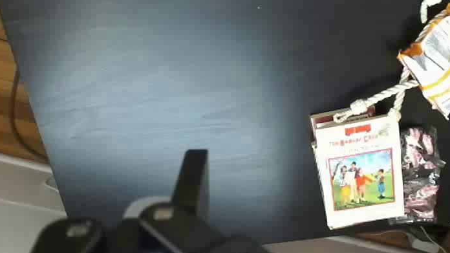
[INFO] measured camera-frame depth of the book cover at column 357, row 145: 772 mm
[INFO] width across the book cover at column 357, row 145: 134 mm
